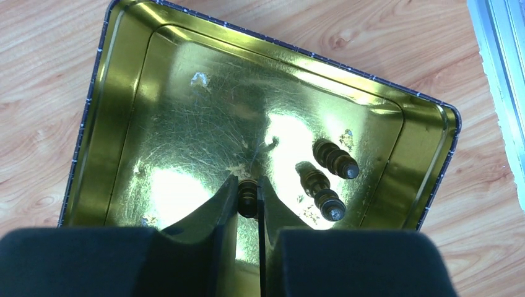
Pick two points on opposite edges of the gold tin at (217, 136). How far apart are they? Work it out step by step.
Physical size ~ 17.0 cm
Endpoints: (86, 107), (437, 187)
Size in pixels = sqrt((437 - 86)**2 + (187 - 107)**2) = 360 px
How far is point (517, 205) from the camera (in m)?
0.19
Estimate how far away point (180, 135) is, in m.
0.17
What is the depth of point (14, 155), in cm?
17.6
